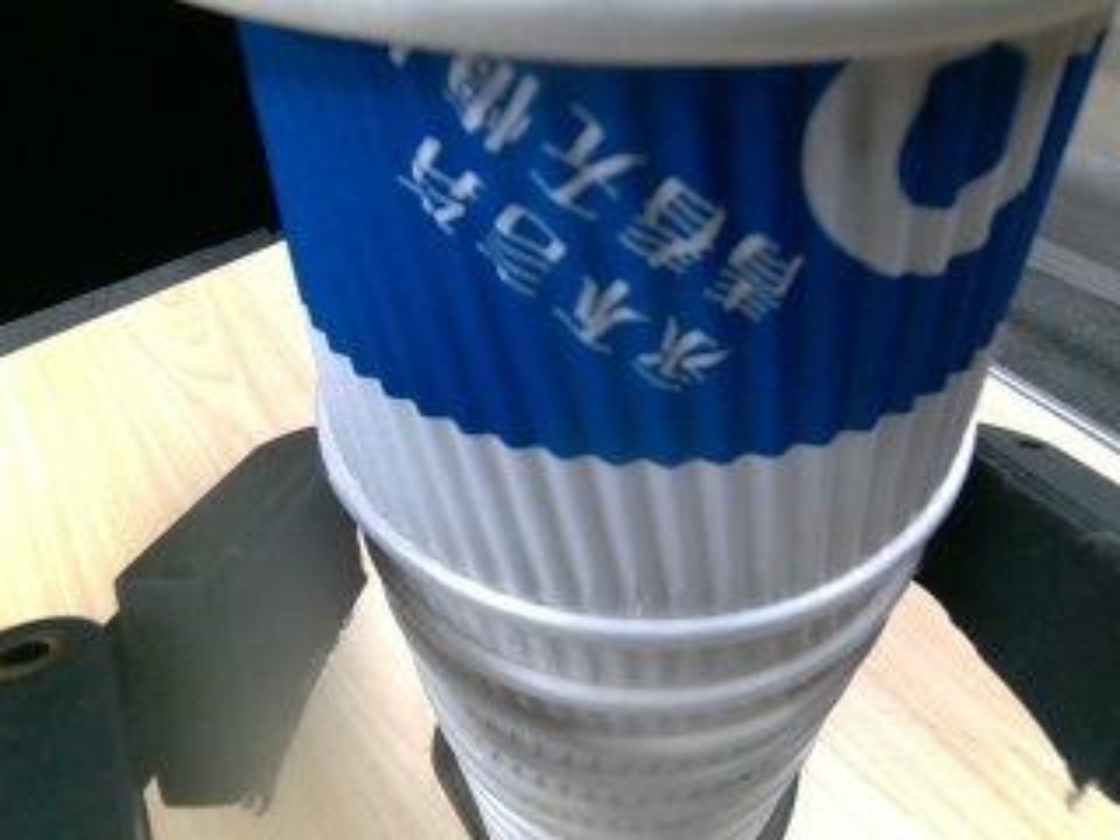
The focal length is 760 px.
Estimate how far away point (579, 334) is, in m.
0.049
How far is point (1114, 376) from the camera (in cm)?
131.1
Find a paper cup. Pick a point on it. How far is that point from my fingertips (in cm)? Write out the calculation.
Where the fingertips would meet: pixel (632, 462), depth ≈ 11.2 cm
Paper cup: pixel (659, 271), depth ≈ 4.5 cm
Forward = object depth − fingertip depth = 4.5 − 11.2 = -6.7 cm
Right of the fingertips ≈ -0.4 cm
Down from the fingertips ≈ -1.5 cm
Distance = √(forward² + right² + down²) = √((-6.7)² + (-0.4)² + (-1.5)²) = 6.9 cm
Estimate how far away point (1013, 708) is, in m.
0.312
